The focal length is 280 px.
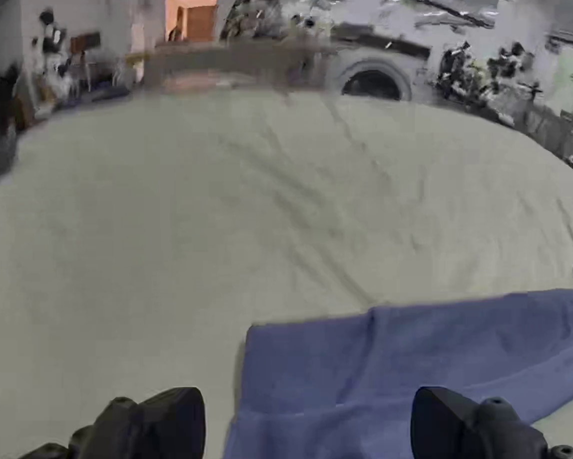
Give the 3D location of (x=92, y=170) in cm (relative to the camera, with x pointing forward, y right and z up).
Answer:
(38.1, -30.5, 10.0)

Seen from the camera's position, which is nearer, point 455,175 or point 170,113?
point 455,175

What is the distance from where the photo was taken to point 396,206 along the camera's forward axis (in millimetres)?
342

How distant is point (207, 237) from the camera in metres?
0.276

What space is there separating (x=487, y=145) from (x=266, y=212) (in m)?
0.655

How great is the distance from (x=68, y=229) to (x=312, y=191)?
30.1cm

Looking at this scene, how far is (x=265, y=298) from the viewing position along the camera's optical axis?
22.5cm

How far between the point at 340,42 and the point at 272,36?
37.4 centimetres

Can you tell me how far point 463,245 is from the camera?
0.962 feet

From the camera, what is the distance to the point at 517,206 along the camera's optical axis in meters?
0.381

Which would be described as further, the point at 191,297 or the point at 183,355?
the point at 191,297

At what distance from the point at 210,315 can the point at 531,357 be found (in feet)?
0.950

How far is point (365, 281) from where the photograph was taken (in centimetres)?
24.5

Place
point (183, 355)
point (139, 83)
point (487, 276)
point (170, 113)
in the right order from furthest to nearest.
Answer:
1. point (139, 83)
2. point (170, 113)
3. point (487, 276)
4. point (183, 355)

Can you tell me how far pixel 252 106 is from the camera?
2.116 ft

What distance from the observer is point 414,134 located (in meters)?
0.578

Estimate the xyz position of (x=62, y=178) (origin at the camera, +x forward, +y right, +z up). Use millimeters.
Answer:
(366, -360, 92)

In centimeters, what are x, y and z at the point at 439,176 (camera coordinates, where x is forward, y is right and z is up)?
(42.2, 25.1, 9.3)

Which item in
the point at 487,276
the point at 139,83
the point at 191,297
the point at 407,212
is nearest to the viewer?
the point at 191,297

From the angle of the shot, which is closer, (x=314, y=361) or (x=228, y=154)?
(x=314, y=361)

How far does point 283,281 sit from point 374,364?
0.102 metres

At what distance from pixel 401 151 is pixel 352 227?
0.271 m

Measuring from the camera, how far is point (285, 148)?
44.9 cm
